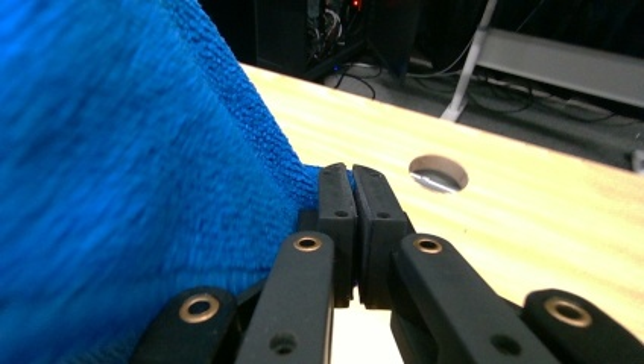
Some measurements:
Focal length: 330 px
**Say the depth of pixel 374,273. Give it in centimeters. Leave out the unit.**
8.1

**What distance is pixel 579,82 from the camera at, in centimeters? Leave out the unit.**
121.3

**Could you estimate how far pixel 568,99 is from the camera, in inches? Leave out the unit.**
62.5

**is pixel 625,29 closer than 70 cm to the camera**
no

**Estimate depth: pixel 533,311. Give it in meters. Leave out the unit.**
0.054

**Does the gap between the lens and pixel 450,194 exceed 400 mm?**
no

